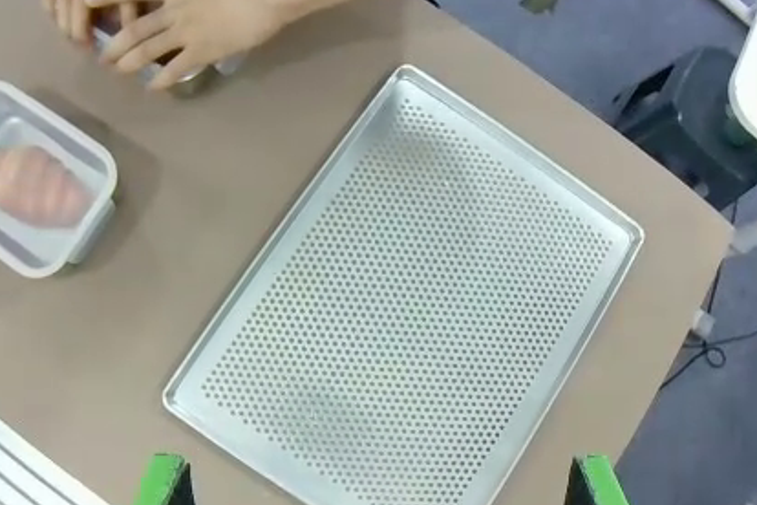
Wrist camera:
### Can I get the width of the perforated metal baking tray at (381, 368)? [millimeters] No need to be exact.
~305 millimetres.

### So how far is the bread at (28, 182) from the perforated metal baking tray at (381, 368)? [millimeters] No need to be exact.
~374 millimetres.

